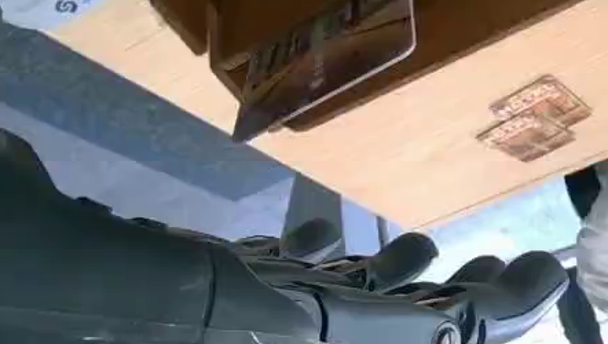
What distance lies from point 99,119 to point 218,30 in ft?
5.37

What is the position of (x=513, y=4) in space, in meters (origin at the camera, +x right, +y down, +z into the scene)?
(0.059, -0.047, 0.157)

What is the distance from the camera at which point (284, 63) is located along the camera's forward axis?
166mm

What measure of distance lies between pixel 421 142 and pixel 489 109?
2.56 inches

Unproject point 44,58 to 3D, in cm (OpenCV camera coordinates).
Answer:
(-60.1, -27.2, 149.6)

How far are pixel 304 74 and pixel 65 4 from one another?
0.594 ft

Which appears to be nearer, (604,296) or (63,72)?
(604,296)

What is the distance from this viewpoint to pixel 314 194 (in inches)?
58.23

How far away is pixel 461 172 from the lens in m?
0.55

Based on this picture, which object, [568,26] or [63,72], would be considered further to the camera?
[63,72]

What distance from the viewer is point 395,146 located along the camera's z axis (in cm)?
49.6

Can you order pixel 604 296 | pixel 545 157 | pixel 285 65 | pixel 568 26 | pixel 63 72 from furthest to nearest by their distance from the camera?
pixel 63 72, pixel 604 296, pixel 545 157, pixel 568 26, pixel 285 65

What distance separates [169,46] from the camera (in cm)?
36.3

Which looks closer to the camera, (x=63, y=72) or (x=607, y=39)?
(x=607, y=39)

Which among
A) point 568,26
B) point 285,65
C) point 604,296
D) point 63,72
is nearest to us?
point 285,65

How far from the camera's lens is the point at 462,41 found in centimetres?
16.2

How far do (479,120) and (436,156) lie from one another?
5.9 cm

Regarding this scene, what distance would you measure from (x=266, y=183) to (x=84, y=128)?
2.136 ft

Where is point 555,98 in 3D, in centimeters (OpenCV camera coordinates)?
(20.3, -5.9, 45.4)

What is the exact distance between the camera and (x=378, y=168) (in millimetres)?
525

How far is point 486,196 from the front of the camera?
60.5 cm

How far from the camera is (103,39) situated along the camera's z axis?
35.1cm

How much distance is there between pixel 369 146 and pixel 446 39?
1.067 ft
